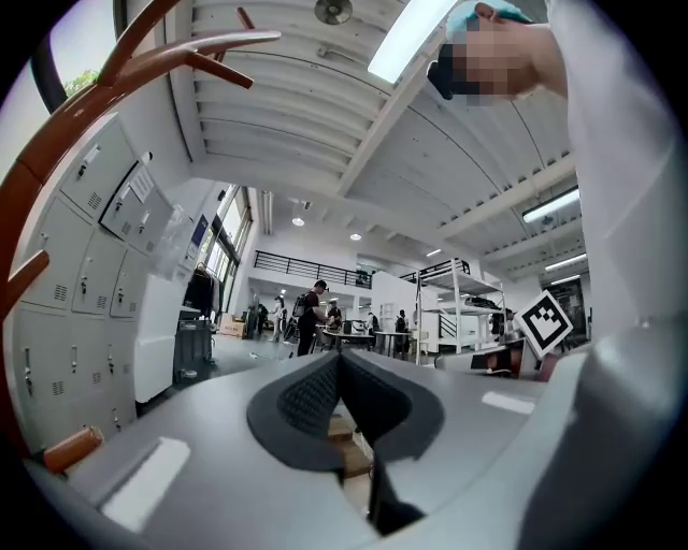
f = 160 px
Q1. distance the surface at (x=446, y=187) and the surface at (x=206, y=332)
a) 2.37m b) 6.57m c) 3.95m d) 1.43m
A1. c

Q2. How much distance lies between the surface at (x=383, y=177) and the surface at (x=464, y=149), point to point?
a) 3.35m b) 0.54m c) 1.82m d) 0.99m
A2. d

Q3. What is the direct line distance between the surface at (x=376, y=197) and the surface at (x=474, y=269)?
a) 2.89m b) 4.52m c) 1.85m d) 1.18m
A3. a

